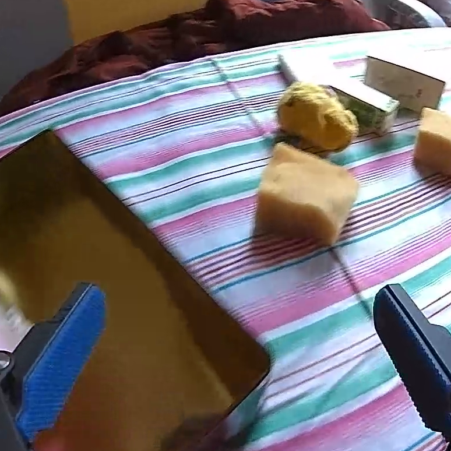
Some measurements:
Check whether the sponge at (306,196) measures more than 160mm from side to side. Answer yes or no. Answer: No
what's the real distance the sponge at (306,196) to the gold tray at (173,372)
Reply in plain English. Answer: I'd say 146mm.
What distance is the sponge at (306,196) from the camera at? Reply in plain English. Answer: The camera is 243mm from the sponge at (306,196).
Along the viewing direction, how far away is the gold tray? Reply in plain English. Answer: Its depth is about 197mm.
